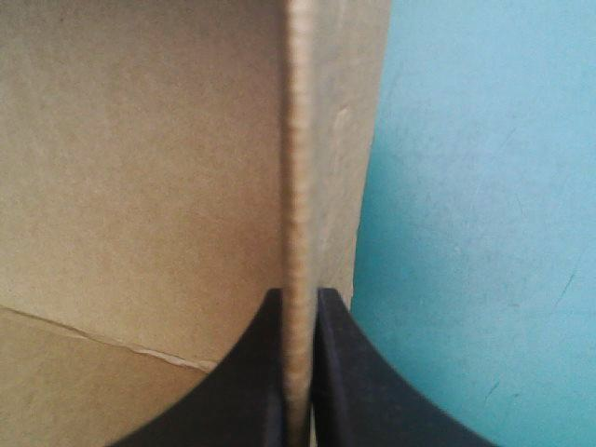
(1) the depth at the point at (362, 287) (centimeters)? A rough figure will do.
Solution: Around 31 cm.
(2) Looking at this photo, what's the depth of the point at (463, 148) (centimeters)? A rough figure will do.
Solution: Close to 30 cm.
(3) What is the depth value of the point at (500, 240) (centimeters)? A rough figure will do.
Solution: Maybe 29 cm.
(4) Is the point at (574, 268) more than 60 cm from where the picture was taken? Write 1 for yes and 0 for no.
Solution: 0
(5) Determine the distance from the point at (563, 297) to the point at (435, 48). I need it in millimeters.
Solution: Estimated: 175 mm.
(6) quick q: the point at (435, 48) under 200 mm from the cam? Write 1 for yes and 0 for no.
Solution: 0
